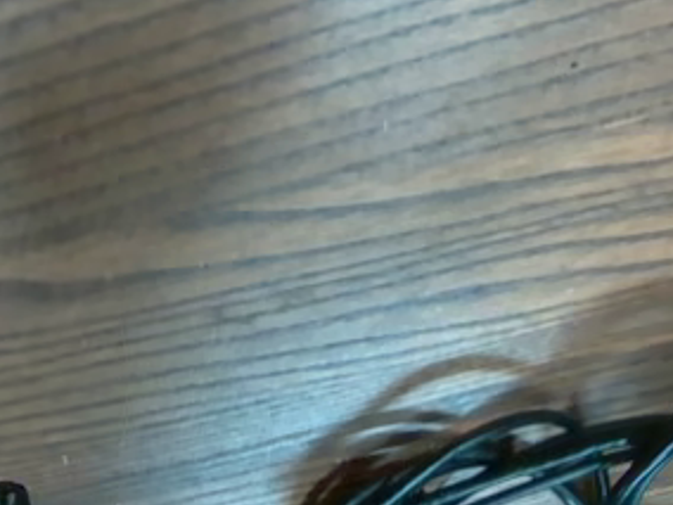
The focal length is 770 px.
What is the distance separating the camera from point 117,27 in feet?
0.633

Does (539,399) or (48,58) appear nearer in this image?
(48,58)

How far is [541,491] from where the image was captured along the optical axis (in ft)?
0.825

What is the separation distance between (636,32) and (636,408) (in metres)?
0.120

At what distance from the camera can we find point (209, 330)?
0.727ft

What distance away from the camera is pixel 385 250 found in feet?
0.715

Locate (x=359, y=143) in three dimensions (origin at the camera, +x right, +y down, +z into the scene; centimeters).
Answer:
(0.7, -2.9, 20.7)

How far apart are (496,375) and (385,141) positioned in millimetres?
82

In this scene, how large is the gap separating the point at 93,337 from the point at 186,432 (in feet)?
0.128

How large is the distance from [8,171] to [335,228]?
8.4cm

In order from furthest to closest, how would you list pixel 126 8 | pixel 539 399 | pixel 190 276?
pixel 539 399, pixel 190 276, pixel 126 8

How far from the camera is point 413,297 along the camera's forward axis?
0.224 m

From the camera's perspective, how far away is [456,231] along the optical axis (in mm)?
218

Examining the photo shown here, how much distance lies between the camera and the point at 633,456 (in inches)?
9.43

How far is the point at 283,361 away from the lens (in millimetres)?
227

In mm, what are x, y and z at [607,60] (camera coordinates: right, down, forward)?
(74, -53, 204)

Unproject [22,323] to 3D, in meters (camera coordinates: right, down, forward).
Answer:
(-0.083, 0.019, 0.217)

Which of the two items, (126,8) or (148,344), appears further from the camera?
(148,344)

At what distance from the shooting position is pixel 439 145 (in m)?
0.209

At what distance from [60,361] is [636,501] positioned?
0.597 feet

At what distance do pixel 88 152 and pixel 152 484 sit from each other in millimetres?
101

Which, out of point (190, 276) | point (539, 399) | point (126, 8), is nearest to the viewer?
point (126, 8)

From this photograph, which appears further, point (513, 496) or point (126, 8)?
point (513, 496)
